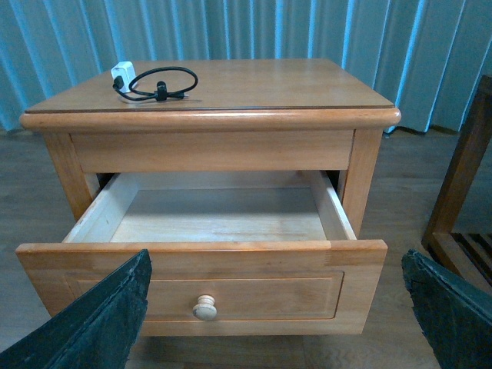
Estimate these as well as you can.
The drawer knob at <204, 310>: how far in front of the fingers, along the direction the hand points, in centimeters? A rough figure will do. Something like 14 cm.
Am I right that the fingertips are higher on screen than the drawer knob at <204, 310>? Yes.
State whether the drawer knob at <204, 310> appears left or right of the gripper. That's left.
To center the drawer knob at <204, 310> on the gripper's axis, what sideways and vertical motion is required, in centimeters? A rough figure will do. Move the gripper 5 cm left and 20 cm down.
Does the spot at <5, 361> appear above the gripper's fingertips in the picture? No.
